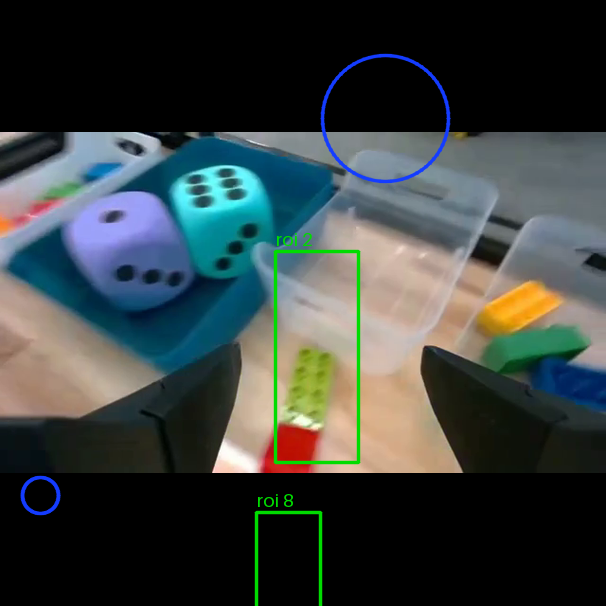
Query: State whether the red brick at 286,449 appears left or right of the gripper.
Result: left
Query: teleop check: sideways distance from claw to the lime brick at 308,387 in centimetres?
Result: 0.7 centimetres left
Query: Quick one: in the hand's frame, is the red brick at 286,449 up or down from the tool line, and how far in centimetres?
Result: 11.8 centimetres down
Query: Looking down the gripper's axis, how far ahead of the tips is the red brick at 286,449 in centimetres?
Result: 7.3 centimetres
